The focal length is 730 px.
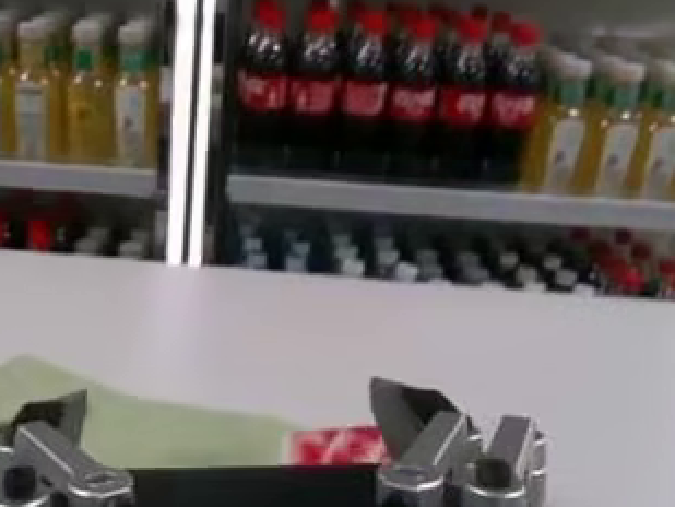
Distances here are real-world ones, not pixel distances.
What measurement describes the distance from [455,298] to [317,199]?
1.782 ft

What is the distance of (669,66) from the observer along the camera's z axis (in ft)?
3.608

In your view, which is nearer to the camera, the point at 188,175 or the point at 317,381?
the point at 317,381

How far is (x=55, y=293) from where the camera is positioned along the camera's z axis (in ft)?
1.467

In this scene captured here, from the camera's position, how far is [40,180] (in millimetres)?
998

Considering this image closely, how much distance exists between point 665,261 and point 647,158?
0.222 m

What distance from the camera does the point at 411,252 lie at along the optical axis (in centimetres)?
126.0

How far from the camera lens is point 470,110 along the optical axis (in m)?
1.066

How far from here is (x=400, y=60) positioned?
3.430ft

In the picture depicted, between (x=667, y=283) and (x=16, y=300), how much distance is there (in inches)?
40.00

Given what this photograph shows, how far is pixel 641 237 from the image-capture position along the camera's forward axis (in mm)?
1337

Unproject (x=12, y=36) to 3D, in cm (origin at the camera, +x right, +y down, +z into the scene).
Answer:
(-47.9, -32.2, 100.2)

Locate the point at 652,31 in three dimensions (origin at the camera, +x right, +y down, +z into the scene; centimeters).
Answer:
(56.2, -40.4, 142.2)

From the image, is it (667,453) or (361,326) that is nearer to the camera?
(667,453)

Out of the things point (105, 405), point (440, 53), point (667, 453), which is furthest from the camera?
point (440, 53)

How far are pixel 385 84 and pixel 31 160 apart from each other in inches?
20.67

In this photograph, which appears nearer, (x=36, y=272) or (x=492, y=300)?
(x=36, y=272)

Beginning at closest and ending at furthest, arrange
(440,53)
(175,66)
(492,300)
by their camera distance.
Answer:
(492,300) < (175,66) < (440,53)

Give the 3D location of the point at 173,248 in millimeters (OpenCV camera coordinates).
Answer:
(-222, -7, 956)

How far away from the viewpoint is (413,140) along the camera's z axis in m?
1.075

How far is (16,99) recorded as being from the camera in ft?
3.217

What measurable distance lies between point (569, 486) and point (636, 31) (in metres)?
1.263

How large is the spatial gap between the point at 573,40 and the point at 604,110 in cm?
29.0
